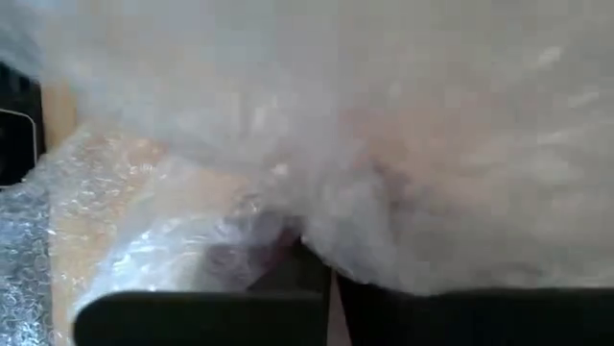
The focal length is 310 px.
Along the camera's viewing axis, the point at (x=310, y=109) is 16.6 centimeters out.
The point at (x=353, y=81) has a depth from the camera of 16.3 centimeters.
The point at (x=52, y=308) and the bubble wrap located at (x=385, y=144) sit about 22.2 centimeters from each other.
